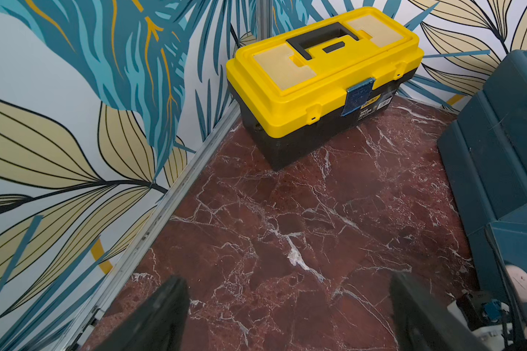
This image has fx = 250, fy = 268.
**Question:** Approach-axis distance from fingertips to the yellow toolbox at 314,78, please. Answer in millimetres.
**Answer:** 323 millimetres

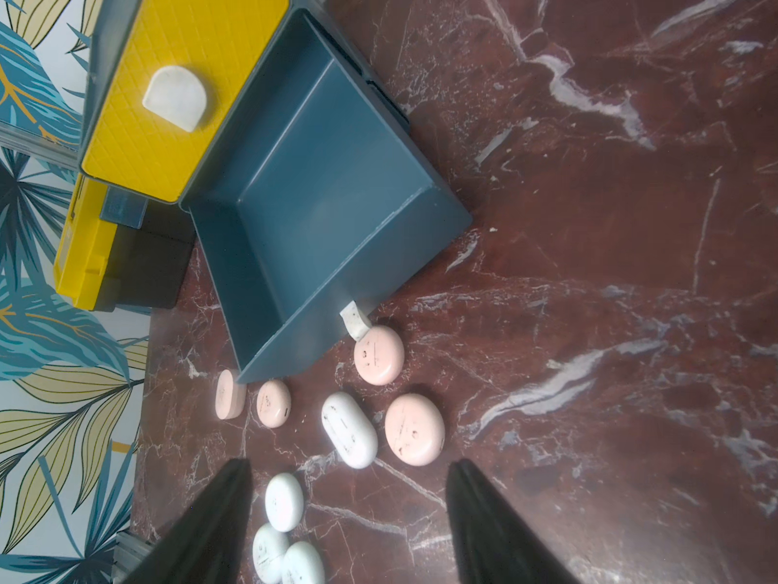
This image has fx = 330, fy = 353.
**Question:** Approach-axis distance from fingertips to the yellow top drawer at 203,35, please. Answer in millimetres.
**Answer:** 195 millimetres

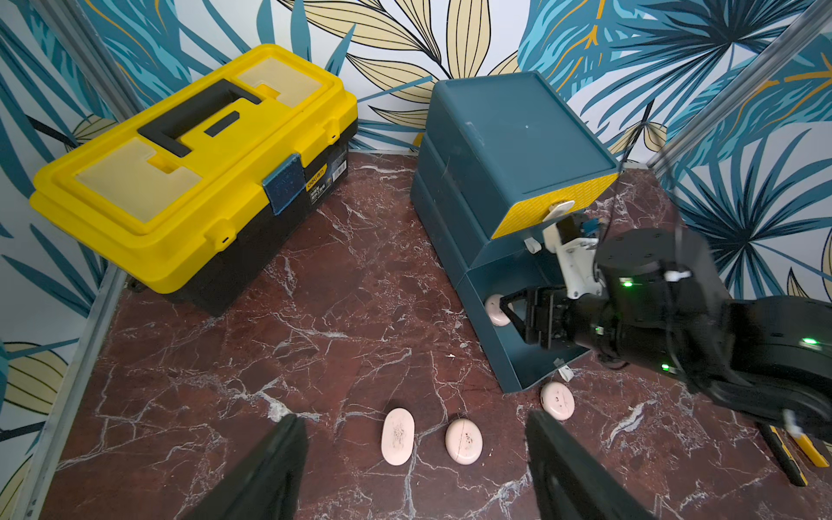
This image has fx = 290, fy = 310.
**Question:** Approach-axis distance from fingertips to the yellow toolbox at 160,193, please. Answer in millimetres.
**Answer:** 229 millimetres

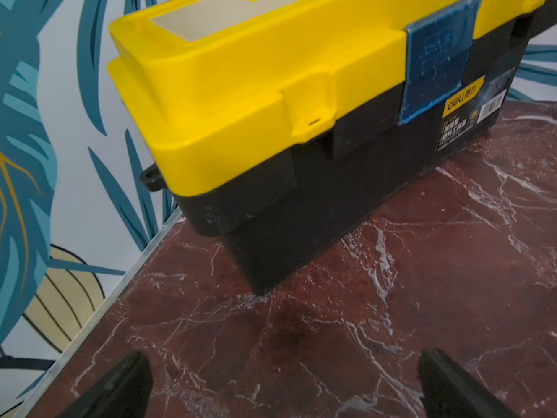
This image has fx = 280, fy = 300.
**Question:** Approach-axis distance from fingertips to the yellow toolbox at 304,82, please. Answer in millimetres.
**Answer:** 87 millimetres

